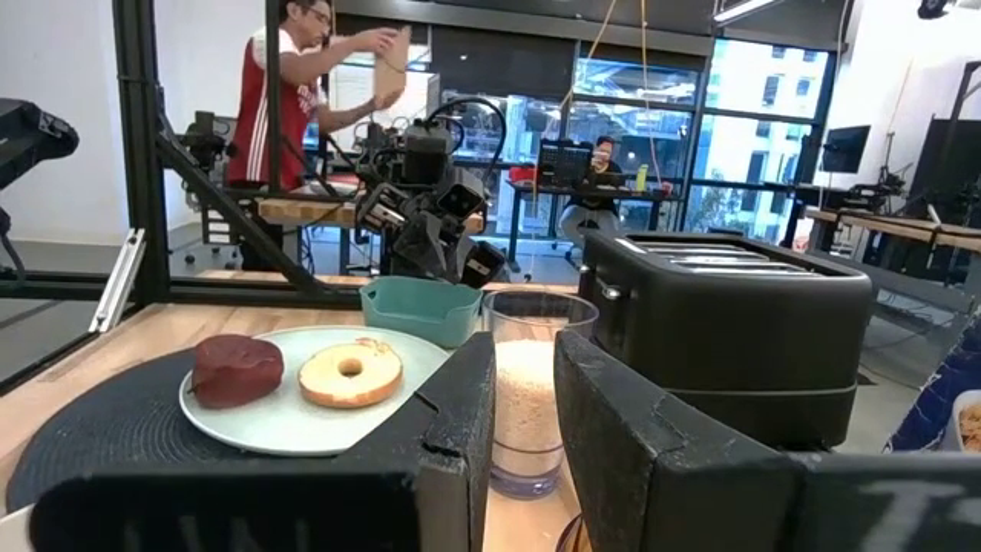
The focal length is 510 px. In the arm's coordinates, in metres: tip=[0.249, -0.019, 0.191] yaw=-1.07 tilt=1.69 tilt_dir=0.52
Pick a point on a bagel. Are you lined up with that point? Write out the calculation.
Bagel: at (353, 373)
Spot straight below the gripper: below the picture
Gap right in the picture ≈ -0.134 m
Gap up in the picture ≈ 0.380 m
Picture right, in the arm's axes = (cos(yaw), sin(yaw)) = (cos(-1.07), sin(-1.07)) = (0.480, -0.877)
Picture up, in the arm's axes = (-sin(yaw), cos(yaw)) = (0.877, 0.480)
Move = gap right * picture right + gap up * picture up = -0.134 * (0.480, -0.877) + 0.380 * (0.877, 0.480) = (0.269, 0.300) m
Goal = tip + move = (0.249, -0.019) + (0.269, 0.300) = (0.518, 0.281) m
Distance to move = sqrt(0.269^2 + 0.300^2) = 0.403 m
Lined up (within 0.02 m)? 0.403 >= 0.02, so no
